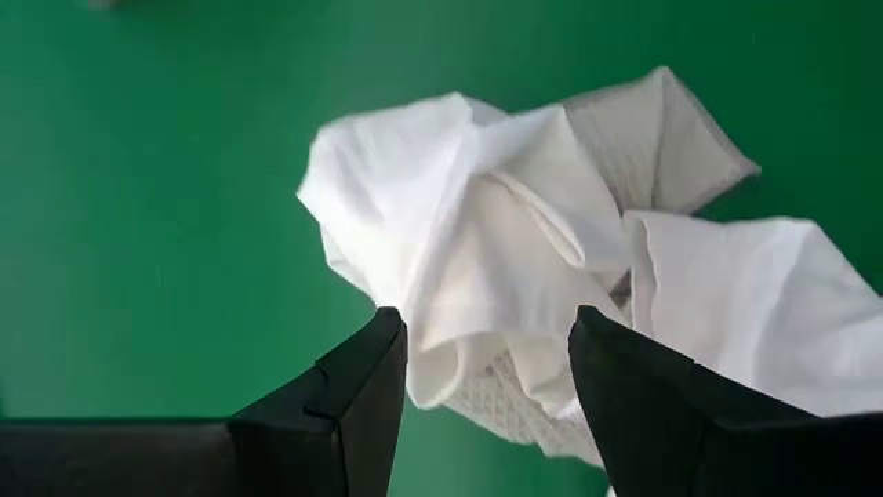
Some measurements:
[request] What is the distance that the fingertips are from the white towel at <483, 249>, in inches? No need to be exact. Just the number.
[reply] 4
